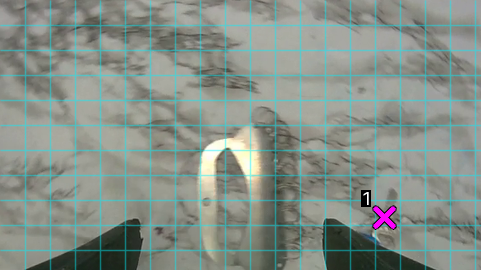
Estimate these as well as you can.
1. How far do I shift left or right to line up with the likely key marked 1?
Looks like 14.1 cm right.
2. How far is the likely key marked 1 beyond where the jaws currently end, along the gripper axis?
Still 9.7 cm.
